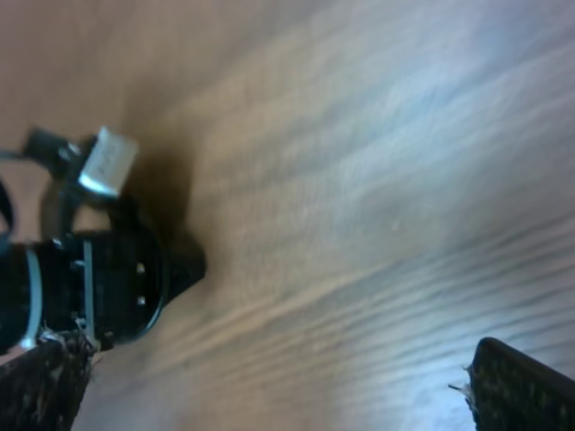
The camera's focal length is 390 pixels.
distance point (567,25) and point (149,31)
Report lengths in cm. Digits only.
26.8
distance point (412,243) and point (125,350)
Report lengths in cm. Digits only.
28.3
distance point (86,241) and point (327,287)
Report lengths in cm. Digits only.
15.5
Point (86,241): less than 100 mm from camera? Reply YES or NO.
NO.
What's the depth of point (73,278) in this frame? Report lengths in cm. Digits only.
21.9
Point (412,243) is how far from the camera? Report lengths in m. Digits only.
0.242
